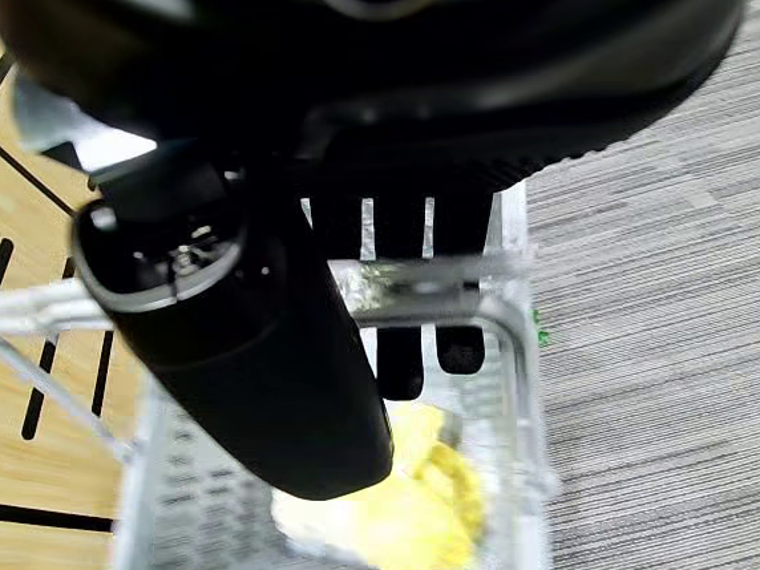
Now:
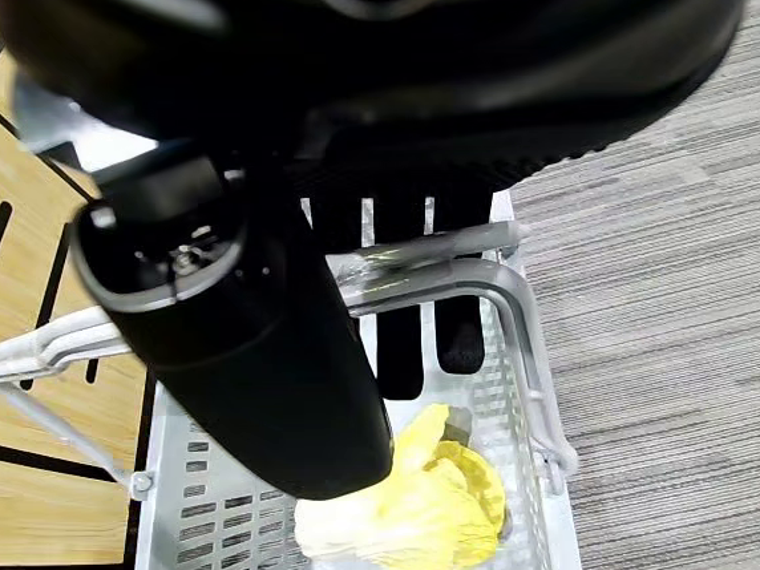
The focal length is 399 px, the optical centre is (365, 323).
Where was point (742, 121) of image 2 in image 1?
[744, 145]
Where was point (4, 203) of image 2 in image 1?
[5, 241]
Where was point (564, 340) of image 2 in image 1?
[583, 369]
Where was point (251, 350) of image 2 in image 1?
on the gripper
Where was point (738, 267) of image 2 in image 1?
[752, 292]
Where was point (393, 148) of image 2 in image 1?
on the gripper
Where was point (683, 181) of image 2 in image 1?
[691, 205]
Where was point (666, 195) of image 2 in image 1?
[675, 220]
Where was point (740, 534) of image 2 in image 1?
out of view
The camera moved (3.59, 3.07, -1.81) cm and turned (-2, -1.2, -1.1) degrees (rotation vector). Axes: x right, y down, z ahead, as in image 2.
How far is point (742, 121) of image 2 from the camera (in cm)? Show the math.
In image 1: (744, 145)
Lens distortion: small
With the camera's turn undone = (744, 145) rotated by (2, 1.2, 1.1) degrees = (770, 132)
Shift in x = 770 - 742 = 28 px
Pixels from centre = 770 - 365 = 405 px
Depth = (focal length * move right - pixels from centre * move ahead) / shift = (399 * 3.59 - 405 * (-1.81)) / 28 = (1432.41 - (-733.05)) / 28 = 2165.46 / 28 = 77.3 cm
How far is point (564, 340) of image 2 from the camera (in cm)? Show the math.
In image 1: (583, 369)
Lens distortion: small
With the camera's turn undone = (583, 369) rotated by (2, 1.2, 1.1) degrees = (592, 360)
Shift in x = 592 - 564 = 28 px
Pixels from centre = 592 - 365 = 227 px
Depth = (focal length * move right - pixels from centre * move ahead) / shift = (399 * 3.59 - 227 * (-1.81)) / 28 = (1432.41 - (-410.87)) / 28 = 1843.28 / 28 = 65.8 cm
